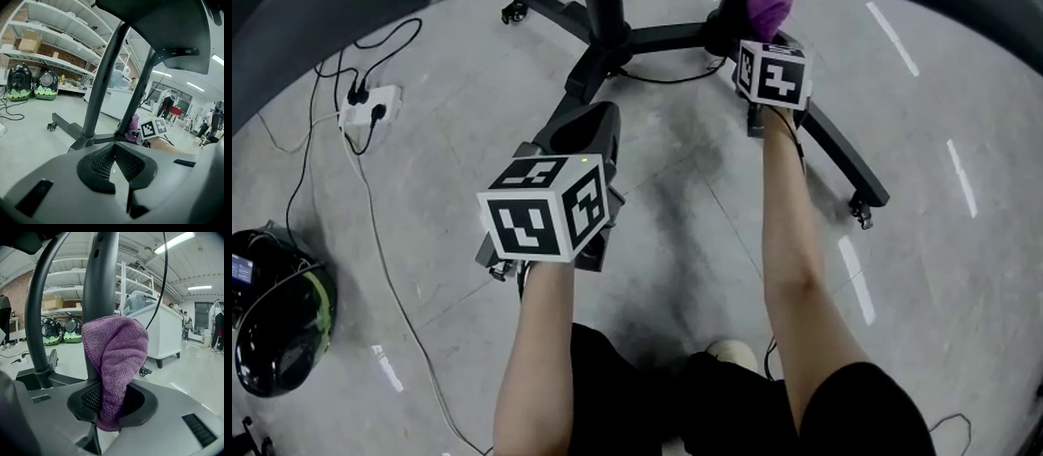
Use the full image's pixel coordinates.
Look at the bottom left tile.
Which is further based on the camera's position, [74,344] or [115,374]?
[74,344]

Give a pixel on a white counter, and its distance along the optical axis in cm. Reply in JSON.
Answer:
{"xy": [160, 333], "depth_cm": 35.2}

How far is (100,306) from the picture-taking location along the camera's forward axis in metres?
0.090

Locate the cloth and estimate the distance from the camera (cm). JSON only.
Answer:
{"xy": [116, 363], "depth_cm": 8.1}

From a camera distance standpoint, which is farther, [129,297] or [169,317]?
[129,297]

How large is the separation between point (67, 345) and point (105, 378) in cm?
101.2

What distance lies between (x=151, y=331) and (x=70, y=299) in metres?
2.050

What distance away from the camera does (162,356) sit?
363 mm

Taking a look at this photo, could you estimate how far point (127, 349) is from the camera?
8.6 centimetres

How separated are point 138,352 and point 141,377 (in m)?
0.319

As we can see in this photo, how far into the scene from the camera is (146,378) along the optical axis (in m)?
0.314

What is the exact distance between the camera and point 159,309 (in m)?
0.332

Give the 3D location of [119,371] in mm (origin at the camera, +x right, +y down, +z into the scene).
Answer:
(8, 33, 75)

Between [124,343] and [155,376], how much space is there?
1.247ft

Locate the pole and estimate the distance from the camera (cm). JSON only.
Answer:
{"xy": [101, 284], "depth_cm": 7.9}

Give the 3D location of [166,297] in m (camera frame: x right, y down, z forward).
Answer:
(2.861, -2.448, 2.423)

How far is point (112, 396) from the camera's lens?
2.73 inches

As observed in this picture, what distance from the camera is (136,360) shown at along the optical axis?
83 millimetres

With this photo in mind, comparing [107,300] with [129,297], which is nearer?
[107,300]

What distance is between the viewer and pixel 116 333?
91 mm
